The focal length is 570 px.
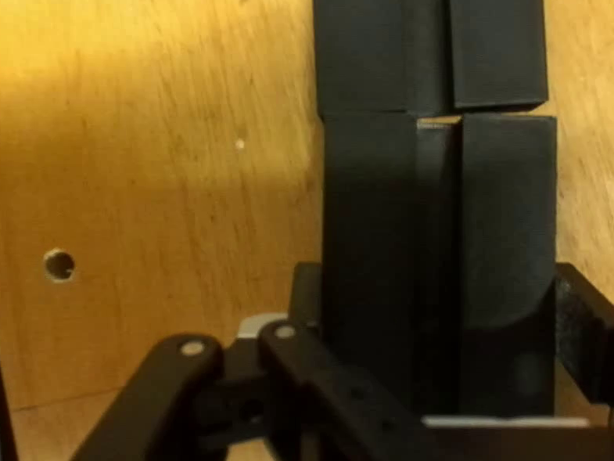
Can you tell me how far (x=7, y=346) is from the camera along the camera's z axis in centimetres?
18.4

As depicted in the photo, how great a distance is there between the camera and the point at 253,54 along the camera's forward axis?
0.18 metres

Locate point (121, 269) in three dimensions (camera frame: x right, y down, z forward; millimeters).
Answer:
(-57, 12, 181)

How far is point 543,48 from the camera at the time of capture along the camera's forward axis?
0.461 feet

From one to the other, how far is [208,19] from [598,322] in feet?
0.46

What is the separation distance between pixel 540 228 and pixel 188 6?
0.12 meters

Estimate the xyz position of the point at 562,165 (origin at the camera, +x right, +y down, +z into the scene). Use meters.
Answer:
(0.076, -0.019, 0.167)

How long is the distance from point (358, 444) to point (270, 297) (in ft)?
0.31

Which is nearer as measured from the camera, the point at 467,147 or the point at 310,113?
the point at 467,147

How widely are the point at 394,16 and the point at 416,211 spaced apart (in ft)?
0.16

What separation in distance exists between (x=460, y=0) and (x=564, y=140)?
2.21 inches

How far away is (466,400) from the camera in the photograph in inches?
5.63

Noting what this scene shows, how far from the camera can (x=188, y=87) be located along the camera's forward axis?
0.18m

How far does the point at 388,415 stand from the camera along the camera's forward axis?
0.286 feet

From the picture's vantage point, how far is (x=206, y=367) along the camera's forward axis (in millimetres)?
107

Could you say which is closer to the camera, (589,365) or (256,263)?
(589,365)

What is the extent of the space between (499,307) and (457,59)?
0.06 metres

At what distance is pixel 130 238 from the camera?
180 mm

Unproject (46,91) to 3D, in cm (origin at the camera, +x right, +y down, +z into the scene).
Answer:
(-8.2, -4.4, 18.3)

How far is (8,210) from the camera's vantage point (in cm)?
18.4

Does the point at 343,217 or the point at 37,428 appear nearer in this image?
the point at 343,217
